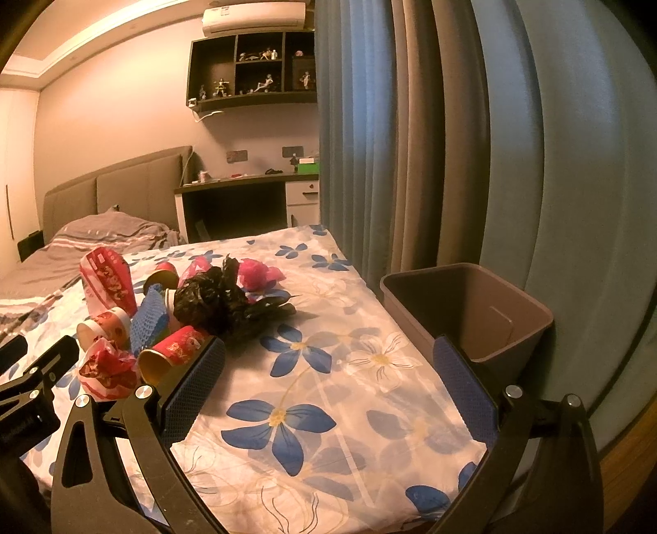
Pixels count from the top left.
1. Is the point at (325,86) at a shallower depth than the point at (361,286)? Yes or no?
no
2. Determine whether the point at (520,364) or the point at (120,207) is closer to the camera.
the point at (520,364)
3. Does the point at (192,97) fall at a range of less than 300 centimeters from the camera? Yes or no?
yes
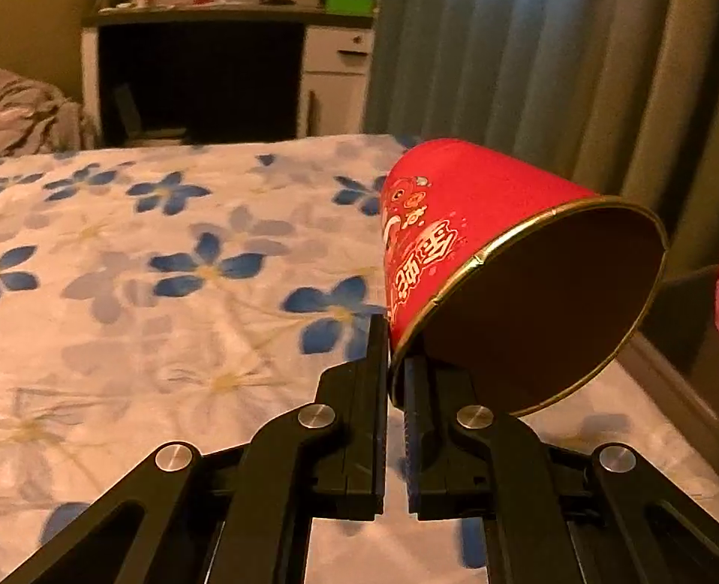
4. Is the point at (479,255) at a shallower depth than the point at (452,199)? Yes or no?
yes
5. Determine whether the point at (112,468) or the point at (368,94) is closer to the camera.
the point at (112,468)
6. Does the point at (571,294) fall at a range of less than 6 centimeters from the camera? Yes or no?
no
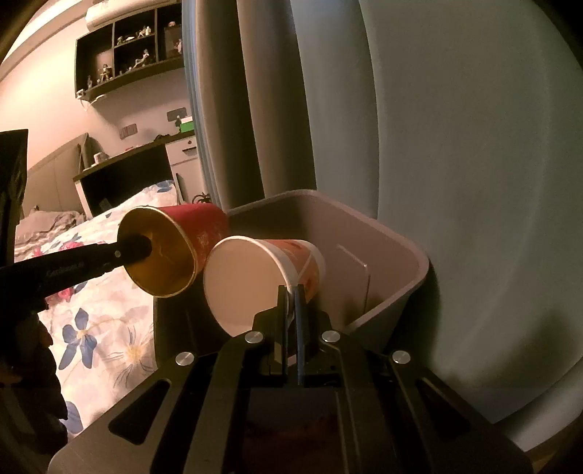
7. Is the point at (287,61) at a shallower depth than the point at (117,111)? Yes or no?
yes
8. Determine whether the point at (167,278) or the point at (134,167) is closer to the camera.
the point at (167,278)
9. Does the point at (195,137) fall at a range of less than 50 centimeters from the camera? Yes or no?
no
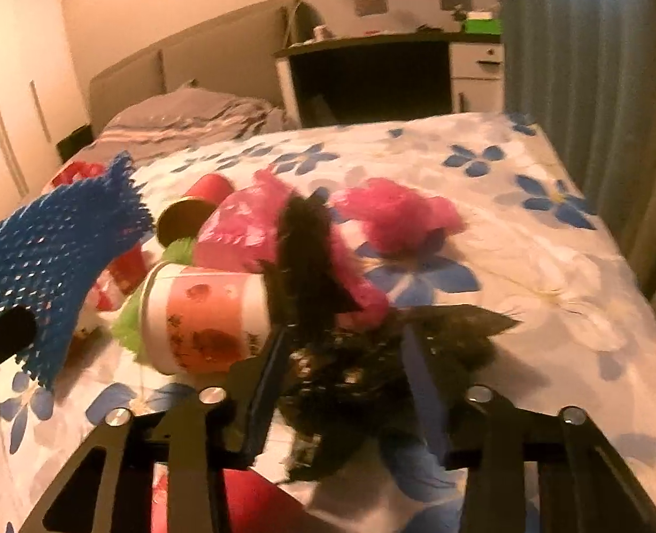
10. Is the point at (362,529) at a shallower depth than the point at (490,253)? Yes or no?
yes
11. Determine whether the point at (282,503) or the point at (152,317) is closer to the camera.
the point at (282,503)
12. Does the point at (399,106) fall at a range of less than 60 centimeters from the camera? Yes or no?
no
